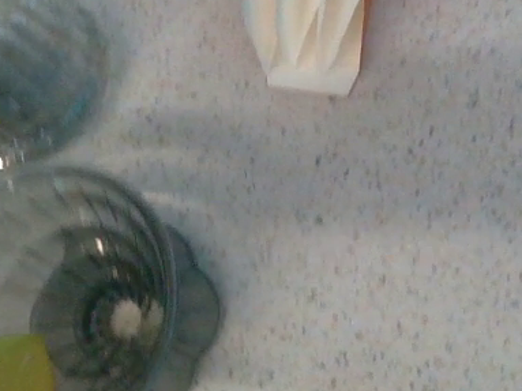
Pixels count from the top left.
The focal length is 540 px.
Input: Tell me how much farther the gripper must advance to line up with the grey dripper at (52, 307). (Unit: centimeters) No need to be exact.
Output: 11
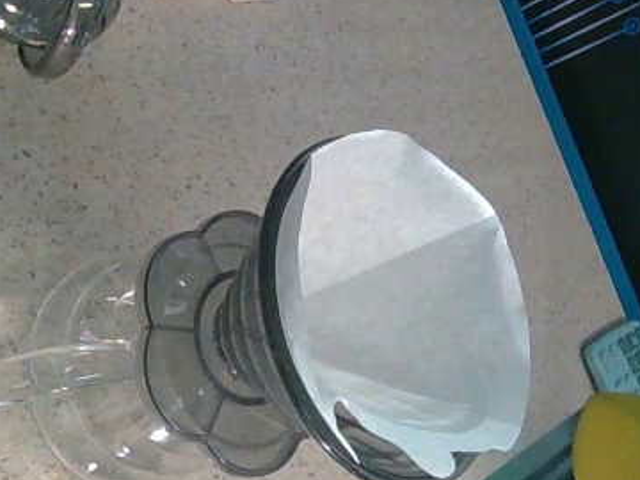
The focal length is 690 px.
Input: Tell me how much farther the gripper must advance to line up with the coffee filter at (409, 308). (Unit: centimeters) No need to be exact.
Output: 12
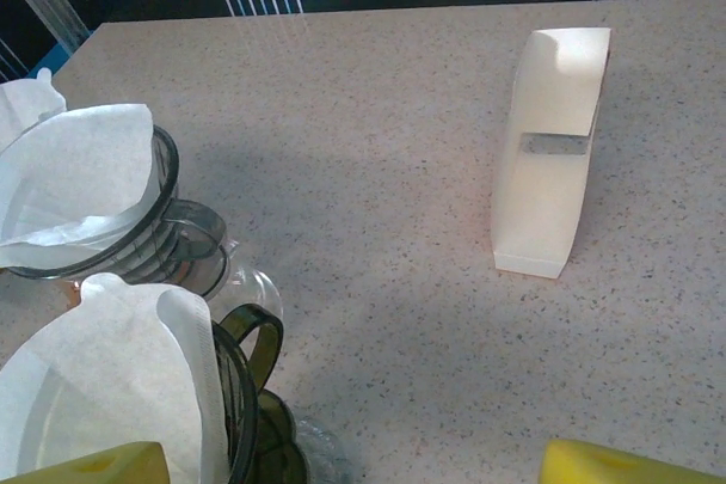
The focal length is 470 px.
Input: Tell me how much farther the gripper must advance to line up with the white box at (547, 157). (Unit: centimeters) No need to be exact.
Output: 25
